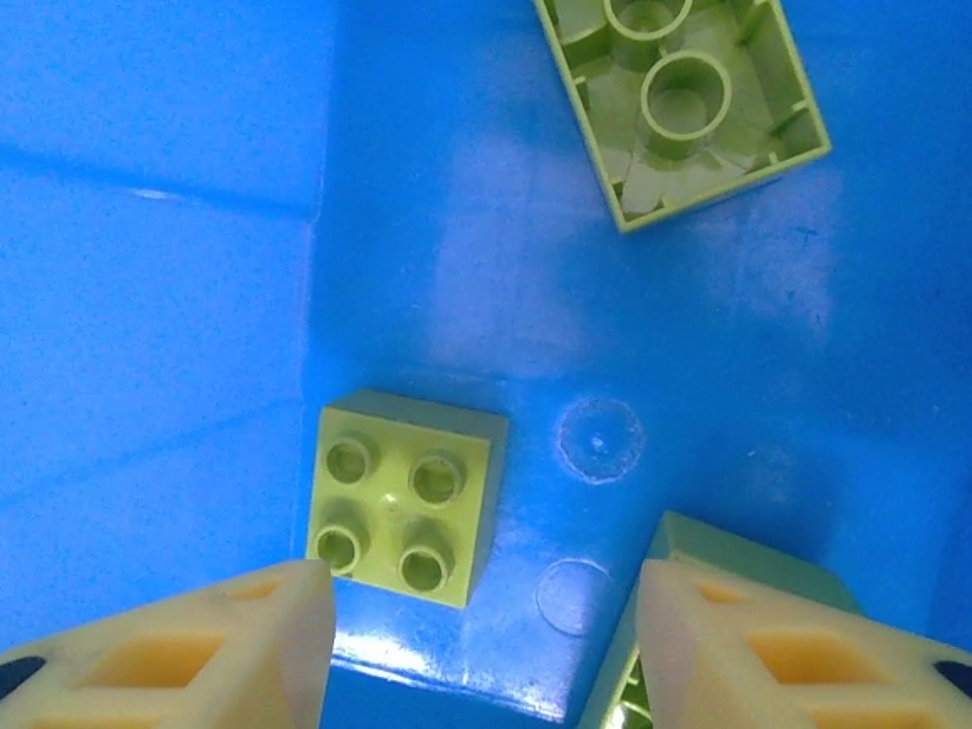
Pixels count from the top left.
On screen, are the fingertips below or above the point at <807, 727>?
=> The fingertips appear above the point at <807, 727> in the camera image.
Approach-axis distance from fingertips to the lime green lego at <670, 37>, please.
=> Around 0.050 metres to go.
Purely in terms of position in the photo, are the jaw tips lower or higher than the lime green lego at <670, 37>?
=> In the photo, the jaw tips appear lower than the lime green lego at <670, 37>.
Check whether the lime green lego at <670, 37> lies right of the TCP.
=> Yes.
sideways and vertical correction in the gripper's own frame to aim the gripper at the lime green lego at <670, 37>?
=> Move the gripper 0.030 metres right and 0.071 metres up.
